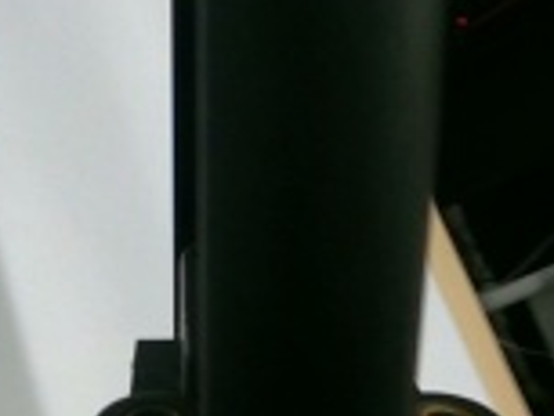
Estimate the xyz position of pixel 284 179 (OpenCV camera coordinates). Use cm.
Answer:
(0.0, -0.2, 4.6)

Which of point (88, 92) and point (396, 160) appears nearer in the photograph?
point (396, 160)

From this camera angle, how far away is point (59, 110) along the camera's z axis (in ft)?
0.894

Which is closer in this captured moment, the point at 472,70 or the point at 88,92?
the point at 88,92

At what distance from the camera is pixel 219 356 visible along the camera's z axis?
50mm

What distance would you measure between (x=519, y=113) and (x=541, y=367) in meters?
0.642

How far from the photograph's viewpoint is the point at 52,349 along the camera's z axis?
222 mm

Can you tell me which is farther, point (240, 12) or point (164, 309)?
point (164, 309)

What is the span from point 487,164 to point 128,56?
1.507 meters

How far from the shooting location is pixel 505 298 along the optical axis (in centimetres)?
170.3

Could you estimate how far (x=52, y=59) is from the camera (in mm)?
281

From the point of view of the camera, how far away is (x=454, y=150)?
1.851m

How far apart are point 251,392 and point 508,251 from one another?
1950 mm

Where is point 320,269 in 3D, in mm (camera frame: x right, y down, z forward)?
(2, 4, 47)

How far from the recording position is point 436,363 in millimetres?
396

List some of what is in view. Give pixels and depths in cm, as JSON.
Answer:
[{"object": "dark bar", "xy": [313, 182], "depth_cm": 4.6}]

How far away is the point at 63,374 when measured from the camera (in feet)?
0.725
